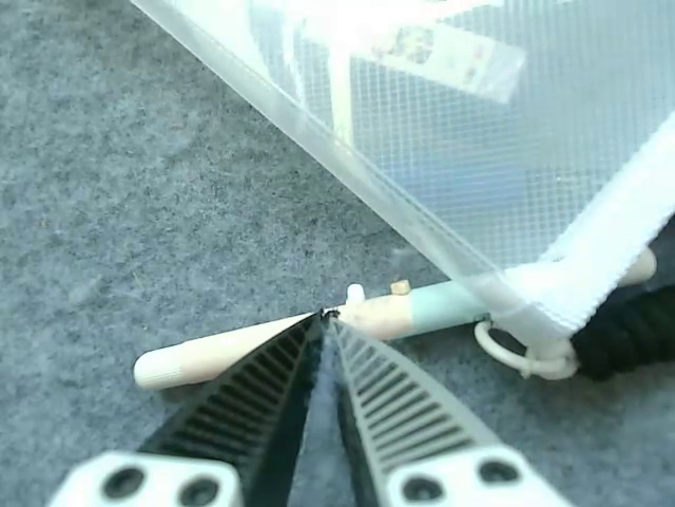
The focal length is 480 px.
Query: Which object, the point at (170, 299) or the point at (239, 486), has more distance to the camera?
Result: point at (170, 299)
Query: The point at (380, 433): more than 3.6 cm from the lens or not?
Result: yes
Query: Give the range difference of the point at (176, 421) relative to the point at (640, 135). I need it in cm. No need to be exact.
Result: -4
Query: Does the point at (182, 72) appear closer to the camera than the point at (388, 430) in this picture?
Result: no
